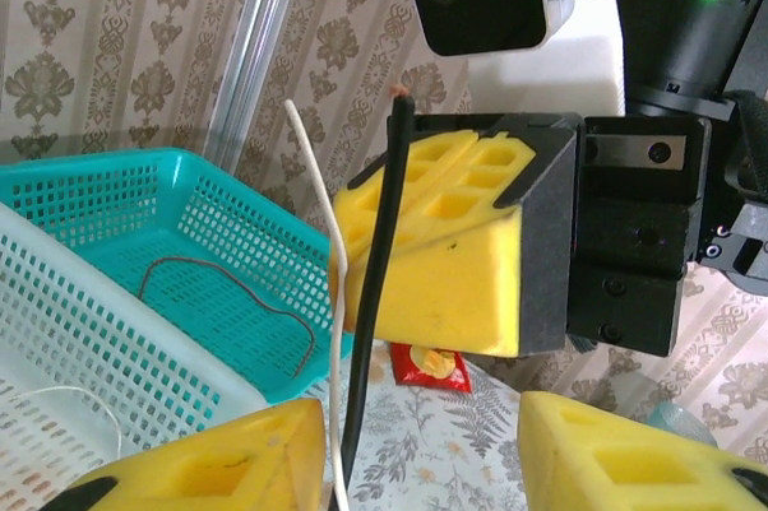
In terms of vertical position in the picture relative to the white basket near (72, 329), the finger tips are further down.
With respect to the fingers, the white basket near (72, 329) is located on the left.
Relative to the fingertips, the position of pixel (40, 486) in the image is lower.
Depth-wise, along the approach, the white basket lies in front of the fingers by 24.0 cm.
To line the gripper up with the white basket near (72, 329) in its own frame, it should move 26.5 cm left and 15.7 cm down.
